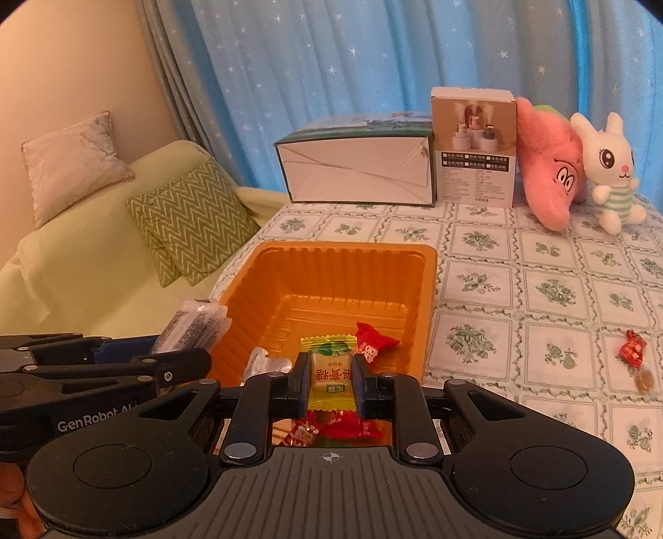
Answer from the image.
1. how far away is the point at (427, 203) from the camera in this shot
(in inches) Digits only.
19.1
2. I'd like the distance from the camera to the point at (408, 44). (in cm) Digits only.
60.7
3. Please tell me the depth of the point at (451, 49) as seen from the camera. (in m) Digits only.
0.524
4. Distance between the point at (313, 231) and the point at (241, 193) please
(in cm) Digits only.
82.8
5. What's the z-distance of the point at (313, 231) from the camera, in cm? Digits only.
49.8
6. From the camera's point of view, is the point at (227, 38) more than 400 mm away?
Yes
